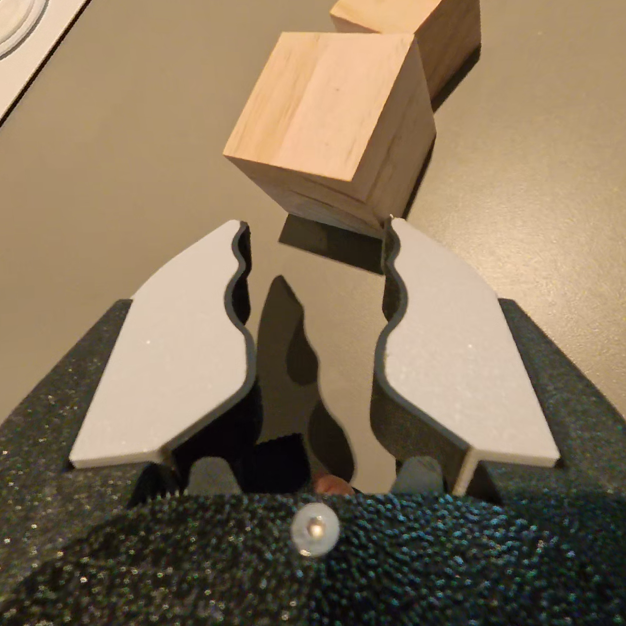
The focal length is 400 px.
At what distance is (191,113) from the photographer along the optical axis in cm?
21.4

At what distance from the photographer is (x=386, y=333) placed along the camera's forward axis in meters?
0.087

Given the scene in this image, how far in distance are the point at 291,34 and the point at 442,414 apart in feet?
0.429

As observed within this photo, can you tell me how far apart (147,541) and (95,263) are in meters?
0.199

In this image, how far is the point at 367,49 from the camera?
114 mm

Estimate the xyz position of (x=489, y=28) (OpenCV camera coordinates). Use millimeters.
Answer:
(75, -121, 152)

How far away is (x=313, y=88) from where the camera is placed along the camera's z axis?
0.119 meters

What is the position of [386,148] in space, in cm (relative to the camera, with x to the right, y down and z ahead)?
(2.3, -5.3, 12.0)

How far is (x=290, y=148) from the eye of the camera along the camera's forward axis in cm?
11.8

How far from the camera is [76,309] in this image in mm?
215

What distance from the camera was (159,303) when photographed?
3.64 inches

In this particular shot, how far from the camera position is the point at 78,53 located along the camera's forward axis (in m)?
0.278

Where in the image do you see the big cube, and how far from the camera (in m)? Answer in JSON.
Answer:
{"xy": [330, 123], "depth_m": 0.114}

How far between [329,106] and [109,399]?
0.322 ft
